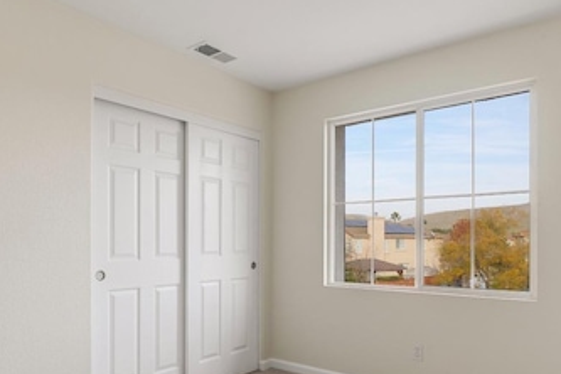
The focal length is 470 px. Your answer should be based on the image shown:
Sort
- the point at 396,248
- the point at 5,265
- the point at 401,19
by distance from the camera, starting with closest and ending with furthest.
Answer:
1. the point at 5,265
2. the point at 401,19
3. the point at 396,248

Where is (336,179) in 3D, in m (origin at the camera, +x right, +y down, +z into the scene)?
(0.48, -0.04, 4.03)

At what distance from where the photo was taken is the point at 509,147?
3117 mm

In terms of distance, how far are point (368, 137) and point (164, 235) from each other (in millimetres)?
1804

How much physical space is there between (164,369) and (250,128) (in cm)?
212

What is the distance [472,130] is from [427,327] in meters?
1.43

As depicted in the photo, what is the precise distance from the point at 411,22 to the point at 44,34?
2.19 m

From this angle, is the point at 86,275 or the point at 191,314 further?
the point at 191,314

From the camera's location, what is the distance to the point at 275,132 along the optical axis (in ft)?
14.4

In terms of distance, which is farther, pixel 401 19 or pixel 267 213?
pixel 267 213

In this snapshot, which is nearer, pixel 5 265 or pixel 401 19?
pixel 5 265

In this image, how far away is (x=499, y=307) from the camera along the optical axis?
9.67 ft

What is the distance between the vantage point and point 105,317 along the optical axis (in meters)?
3.02

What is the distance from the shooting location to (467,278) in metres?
3.19

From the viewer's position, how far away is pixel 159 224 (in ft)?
11.3

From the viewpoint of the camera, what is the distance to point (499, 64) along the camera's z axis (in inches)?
123

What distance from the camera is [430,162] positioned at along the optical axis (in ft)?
11.4

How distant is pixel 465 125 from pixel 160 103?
7.09ft

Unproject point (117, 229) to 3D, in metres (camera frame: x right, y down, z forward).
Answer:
(-1.10, 0.31, 3.16)

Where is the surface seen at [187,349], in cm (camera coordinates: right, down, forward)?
(-71, 126, 348)

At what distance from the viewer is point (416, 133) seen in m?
3.56

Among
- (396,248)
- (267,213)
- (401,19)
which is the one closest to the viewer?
(401,19)

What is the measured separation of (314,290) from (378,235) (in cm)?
74
